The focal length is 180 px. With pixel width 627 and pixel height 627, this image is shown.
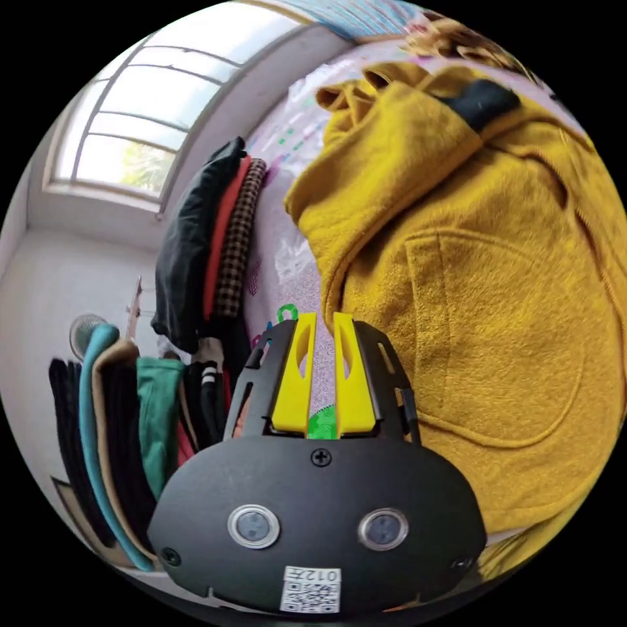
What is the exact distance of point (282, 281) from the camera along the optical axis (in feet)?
1.149

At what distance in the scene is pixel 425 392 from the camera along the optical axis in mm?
151

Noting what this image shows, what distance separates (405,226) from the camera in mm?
186

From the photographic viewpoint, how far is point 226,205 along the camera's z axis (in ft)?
1.444

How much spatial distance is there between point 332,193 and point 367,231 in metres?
0.118

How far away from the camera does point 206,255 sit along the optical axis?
0.368m

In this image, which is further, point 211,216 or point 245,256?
point 245,256

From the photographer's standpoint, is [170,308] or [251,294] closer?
[170,308]

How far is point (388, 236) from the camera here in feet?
0.651

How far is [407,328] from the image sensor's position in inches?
6.64

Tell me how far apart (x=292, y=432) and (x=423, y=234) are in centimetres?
21.7

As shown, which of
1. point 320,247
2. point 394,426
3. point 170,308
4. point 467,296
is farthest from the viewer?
point 170,308

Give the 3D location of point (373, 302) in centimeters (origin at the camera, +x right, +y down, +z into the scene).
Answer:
(6.0, -1.7, 19.1)

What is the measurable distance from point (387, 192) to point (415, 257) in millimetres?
84

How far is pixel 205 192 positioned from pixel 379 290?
491 mm

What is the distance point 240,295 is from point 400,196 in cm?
46.1

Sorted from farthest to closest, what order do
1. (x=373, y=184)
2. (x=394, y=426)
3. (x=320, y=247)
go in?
(x=320, y=247), (x=373, y=184), (x=394, y=426)

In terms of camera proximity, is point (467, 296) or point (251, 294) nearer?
point (467, 296)

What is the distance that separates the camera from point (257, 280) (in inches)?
17.31

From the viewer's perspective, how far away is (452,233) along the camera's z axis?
0.497ft

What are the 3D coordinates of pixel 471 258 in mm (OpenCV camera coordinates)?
(156, -60, 140)

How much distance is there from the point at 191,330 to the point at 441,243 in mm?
477

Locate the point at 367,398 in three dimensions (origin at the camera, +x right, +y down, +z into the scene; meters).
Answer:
(0.021, 0.034, 0.071)
